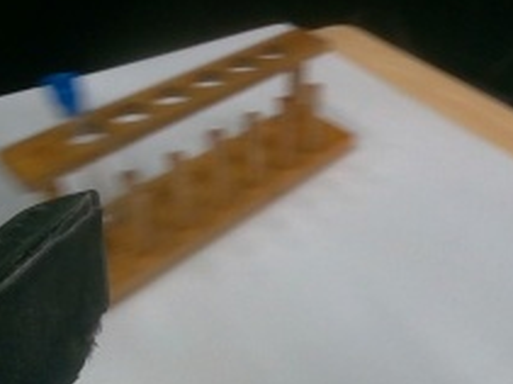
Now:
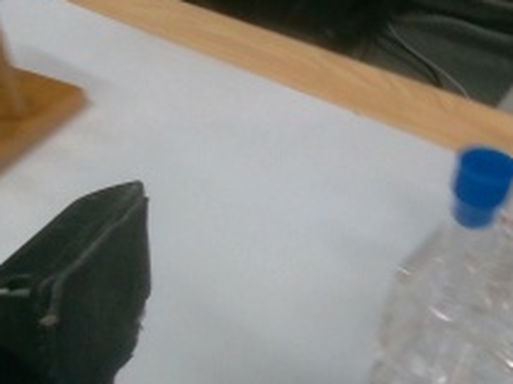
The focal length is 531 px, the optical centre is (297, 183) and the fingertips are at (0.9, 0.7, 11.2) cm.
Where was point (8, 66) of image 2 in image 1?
[309, 111]
